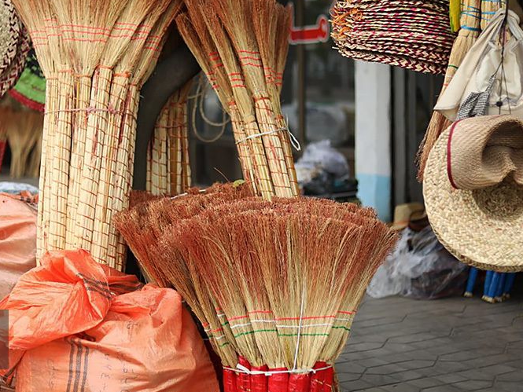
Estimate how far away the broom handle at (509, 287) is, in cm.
520.7
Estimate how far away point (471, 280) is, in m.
5.324
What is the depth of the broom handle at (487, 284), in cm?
521.1
